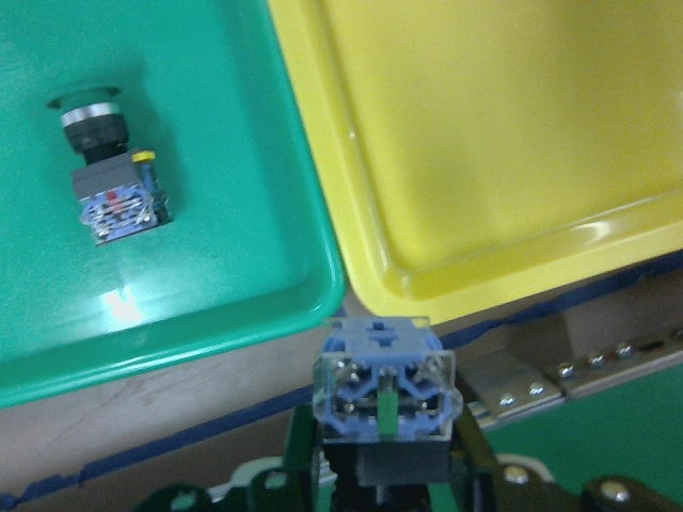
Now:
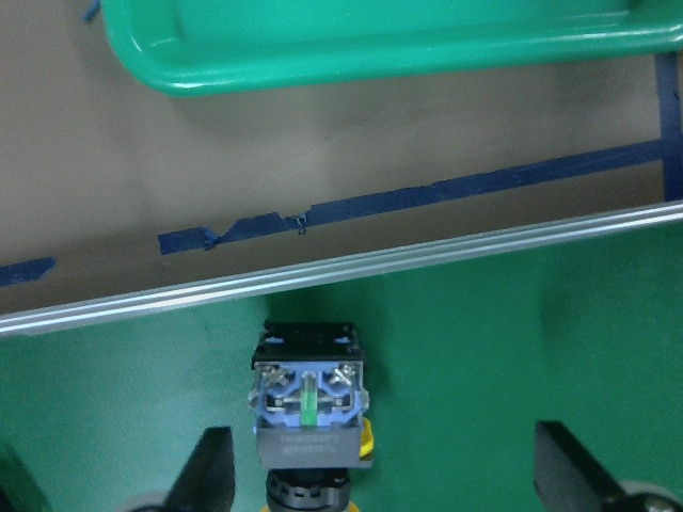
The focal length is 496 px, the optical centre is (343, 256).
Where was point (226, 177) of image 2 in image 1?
[15, 454]
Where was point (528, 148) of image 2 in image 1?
[244, 396]
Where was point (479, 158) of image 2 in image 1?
[207, 409]
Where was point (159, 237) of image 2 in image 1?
out of view
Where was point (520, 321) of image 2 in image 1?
out of view
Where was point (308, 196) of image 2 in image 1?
[81, 458]
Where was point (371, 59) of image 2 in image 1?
[83, 377]
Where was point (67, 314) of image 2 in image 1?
out of view
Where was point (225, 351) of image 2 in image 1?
out of view
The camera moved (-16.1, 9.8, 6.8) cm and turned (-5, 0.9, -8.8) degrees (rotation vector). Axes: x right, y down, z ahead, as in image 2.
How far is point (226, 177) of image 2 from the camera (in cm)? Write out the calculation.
Match in image 1: (15, 454)
Lens distortion: small
Without the rotation = (15, 454) rotated by (5, -0.9, 8.8) degrees = (-10, 356)
Parallax in x = -10 - 226 = -236 px
Pixels from centre = -10 - 343 = -353 px
Depth = (focal length × move right - pixels from centre × move ahead) / parallax = (496 × (-16.1) - (-353) × 6.8) / (-236) = (-7985.6 - (-2400.4)) / (-236) = -5585.2 / (-236) = 23.7 cm
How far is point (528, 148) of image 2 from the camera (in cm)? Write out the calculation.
Match in image 1: (244, 396)
Lens distortion: small
Without the rotation = (244, 396) rotated by (5, -0.9, 8.8) degrees = (221, 334)
Parallax in x = 221 - 528 = -307 px
Pixels from centre = 221 - 343 = -122 px
Depth = (focal length × move right - pixels from centre × move ahead) / parallax = (496 × (-16.1) - (-122) × 6.8) / (-307) = (-7985.6 - (-829.6)) / (-307) = -7156 / (-307) = 23.3 cm
